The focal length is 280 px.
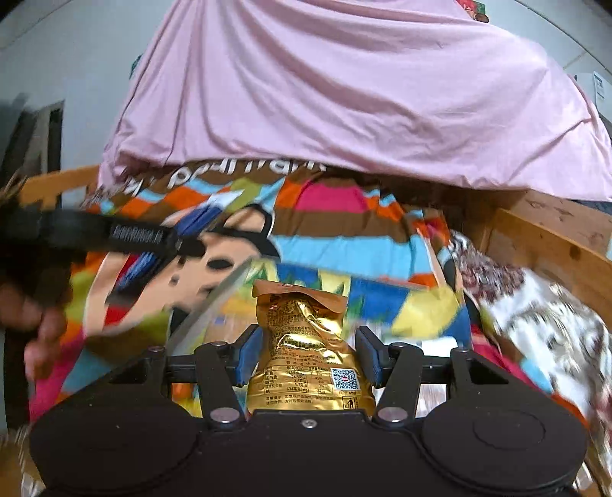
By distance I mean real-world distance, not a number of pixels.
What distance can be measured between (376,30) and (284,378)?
78.1 cm

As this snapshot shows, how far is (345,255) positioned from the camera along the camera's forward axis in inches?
19.88

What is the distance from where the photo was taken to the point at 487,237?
636 millimetres

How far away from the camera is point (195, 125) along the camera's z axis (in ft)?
2.371

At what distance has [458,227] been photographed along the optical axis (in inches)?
29.15

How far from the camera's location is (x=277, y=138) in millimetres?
648

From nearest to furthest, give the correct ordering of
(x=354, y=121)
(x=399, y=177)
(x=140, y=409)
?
1. (x=140, y=409)
2. (x=354, y=121)
3. (x=399, y=177)

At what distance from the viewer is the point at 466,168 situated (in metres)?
0.550

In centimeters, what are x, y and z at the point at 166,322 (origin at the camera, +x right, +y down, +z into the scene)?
(-19.2, 7.8, 34.3)

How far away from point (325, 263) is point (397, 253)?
5.37 inches

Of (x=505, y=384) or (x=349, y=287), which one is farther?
(x=349, y=287)

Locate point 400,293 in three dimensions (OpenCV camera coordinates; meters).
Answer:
(0.141, 0.047, 0.430)

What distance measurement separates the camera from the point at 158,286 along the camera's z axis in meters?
0.397

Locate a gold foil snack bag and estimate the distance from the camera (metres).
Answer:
(306, 337), 0.133 metres

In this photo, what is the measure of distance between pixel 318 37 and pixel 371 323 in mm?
729

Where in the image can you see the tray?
(383, 302)

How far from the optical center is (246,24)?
64.1 cm

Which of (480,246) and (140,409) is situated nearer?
(140,409)

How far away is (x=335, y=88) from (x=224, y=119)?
308 millimetres
